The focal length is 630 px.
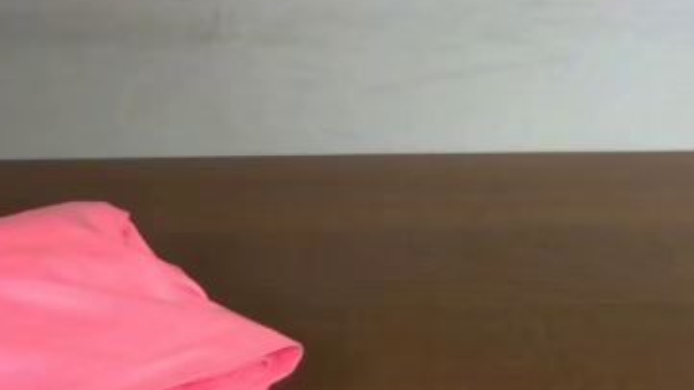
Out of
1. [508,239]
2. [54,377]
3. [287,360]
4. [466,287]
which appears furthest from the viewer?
[508,239]

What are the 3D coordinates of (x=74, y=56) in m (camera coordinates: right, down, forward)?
(-0.256, -0.130, 0.613)

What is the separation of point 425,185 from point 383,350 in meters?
0.223

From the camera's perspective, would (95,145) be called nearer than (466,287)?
No

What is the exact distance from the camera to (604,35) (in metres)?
0.557

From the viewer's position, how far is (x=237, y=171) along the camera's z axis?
605 millimetres

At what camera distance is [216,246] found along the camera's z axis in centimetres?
48.2

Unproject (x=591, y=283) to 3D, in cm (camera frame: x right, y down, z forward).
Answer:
(16.5, 6.0, 40.9)

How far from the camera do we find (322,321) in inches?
15.46

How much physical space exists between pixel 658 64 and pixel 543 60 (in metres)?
0.106

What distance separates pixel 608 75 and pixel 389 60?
8.06 inches

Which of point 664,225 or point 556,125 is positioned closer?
point 664,225

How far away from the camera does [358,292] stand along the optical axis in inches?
16.46

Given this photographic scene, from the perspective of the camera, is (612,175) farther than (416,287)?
Yes

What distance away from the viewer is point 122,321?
281 millimetres

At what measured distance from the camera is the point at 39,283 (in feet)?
0.960

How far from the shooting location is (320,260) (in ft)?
1.496

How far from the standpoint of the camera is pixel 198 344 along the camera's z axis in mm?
279

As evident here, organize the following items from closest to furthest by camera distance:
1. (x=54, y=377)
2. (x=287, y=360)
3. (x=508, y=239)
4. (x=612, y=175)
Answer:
(x=54, y=377), (x=287, y=360), (x=508, y=239), (x=612, y=175)

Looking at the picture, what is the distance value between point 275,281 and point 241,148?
0.236 metres

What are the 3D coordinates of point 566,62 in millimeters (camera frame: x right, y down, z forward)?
(203, -122, 571)

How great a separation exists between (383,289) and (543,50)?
0.957 ft
